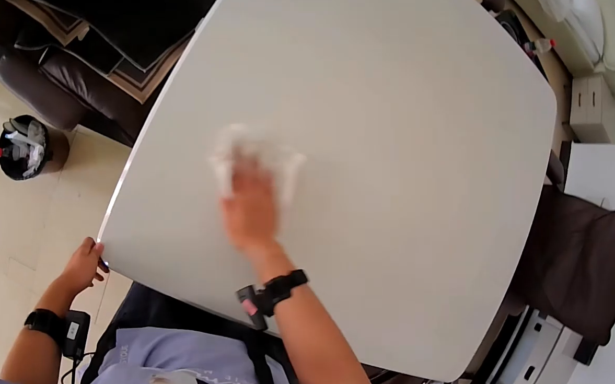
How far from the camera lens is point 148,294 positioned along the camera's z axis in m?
0.533

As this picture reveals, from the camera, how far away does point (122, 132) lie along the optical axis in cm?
69.7

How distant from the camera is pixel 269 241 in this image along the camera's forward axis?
48.7 centimetres

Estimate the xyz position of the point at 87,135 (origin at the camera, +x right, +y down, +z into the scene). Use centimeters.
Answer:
(-87.6, -25.1, 106.3)

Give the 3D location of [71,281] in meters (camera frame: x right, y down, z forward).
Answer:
(-0.340, 0.126, 0.359)

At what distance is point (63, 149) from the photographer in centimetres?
101.3

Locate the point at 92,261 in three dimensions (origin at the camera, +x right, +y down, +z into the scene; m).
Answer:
(-0.336, 0.105, 0.413)

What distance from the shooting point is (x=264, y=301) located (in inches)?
17.09

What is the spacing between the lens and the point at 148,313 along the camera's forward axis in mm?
456

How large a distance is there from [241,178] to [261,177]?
3.4 cm

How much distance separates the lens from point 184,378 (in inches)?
10.42

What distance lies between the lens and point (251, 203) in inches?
19.48

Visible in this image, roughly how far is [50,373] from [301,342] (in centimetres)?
33.3

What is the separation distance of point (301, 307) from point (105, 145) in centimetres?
111.3

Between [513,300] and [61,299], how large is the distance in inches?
44.64

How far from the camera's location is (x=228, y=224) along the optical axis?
0.487 meters

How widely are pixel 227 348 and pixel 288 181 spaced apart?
282 millimetres
